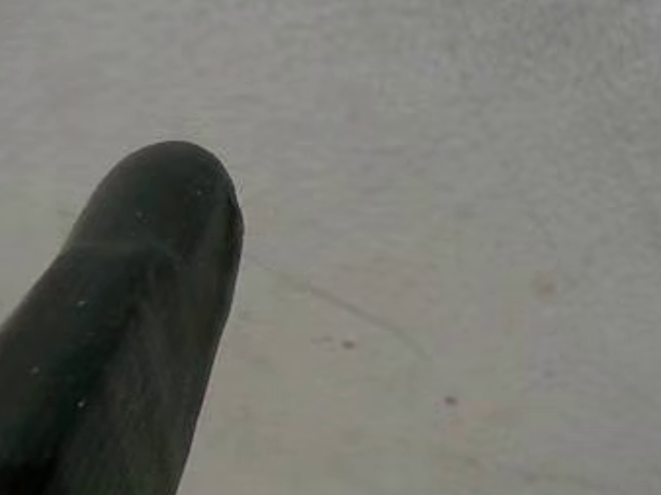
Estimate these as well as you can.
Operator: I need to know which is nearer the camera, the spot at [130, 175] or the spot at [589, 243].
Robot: The nearer one is the spot at [130, 175].
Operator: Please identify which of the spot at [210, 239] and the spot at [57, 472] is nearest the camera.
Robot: The spot at [57, 472] is nearer.
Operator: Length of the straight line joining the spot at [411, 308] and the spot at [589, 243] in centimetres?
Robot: roughly 6.8 cm
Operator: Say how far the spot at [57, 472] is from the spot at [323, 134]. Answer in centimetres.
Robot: Roughly 18.8 cm in a straight line.
